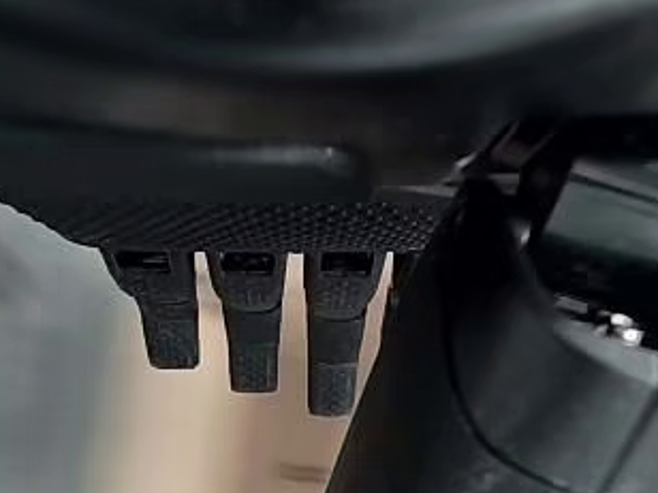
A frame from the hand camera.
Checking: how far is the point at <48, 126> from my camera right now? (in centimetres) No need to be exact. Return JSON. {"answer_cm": 6}
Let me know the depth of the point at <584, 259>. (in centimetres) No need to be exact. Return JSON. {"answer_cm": 6}
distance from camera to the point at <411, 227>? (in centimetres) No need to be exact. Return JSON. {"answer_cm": 8}
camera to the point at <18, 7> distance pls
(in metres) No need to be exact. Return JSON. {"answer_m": 0.05}
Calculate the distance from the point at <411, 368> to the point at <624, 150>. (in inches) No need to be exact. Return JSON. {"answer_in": 1}
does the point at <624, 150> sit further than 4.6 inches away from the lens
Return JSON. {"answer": false}
